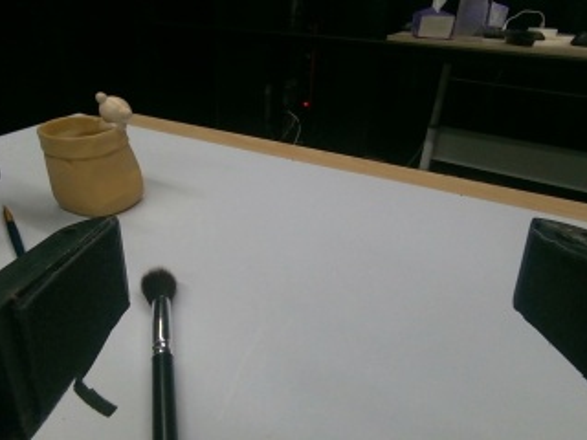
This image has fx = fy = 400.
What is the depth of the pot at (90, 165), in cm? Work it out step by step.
Actual size ≈ 7.4 cm
Edges: (48, 168), (131, 147)
Size in pixels = √((131 - 48)² + (168 - 147)²) = 86 px
Distance = focal length × actual size / size in pixels = 400 × 7.4 / 86 = 34.4 cm
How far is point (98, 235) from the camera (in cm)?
7.8
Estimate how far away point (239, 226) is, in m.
0.365
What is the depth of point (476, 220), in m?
0.377
